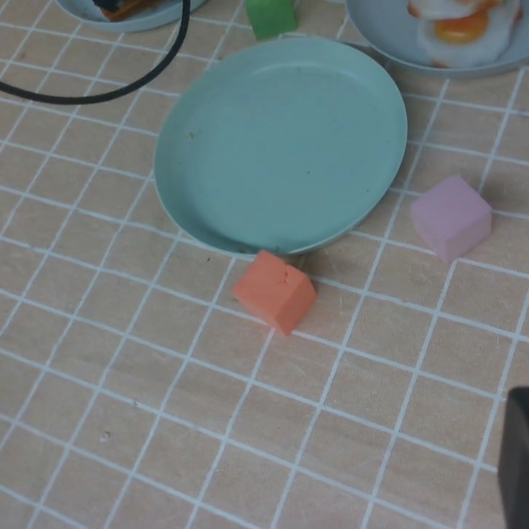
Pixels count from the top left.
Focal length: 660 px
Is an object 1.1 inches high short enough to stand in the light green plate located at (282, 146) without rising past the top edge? no
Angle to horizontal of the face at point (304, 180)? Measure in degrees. 1°
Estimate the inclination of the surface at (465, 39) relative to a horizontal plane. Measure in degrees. 15°
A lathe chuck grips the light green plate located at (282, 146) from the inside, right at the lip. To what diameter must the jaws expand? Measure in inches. 6.9 inches
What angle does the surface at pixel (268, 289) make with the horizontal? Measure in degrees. 2°
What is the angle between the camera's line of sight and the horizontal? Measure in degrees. 59°
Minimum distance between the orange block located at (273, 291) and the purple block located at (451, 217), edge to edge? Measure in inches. 2.9 inches
